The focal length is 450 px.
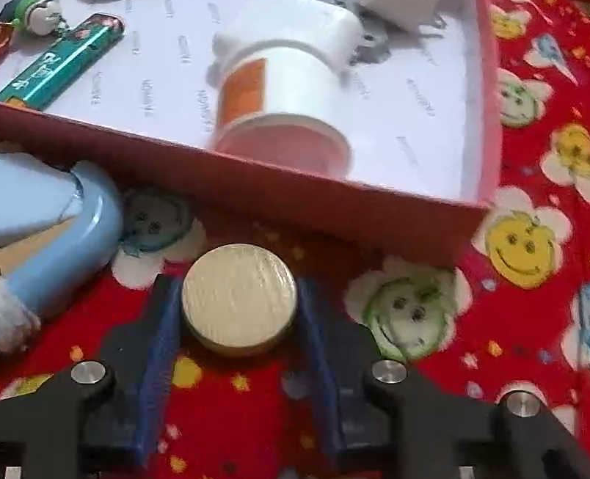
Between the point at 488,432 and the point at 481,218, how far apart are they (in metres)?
0.059

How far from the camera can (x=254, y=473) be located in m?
0.105

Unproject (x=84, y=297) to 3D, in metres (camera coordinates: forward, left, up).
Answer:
(0.127, 0.063, -0.019)

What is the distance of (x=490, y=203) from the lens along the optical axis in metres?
0.109

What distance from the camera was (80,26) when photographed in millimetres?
184

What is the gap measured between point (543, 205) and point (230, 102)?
0.390ft

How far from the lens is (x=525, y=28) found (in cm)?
21.3

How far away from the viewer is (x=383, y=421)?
75 millimetres

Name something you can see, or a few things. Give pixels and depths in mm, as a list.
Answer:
- white bottle [279,97]: 116 mm
- round wooden disc [239,299]: 119 mm
- white tuft [2,317]: 100 mm

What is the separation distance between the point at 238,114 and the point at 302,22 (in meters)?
0.070

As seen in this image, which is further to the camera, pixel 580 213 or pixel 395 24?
pixel 395 24

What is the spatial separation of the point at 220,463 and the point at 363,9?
201 millimetres

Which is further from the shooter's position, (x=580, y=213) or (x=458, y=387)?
(x=580, y=213)

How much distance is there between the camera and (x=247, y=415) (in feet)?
0.371

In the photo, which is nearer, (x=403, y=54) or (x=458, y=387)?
(x=458, y=387)

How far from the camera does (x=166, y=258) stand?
0.445ft

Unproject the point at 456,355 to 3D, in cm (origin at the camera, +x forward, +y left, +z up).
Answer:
(12.3, -4.7, -3.4)

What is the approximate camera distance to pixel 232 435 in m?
0.110
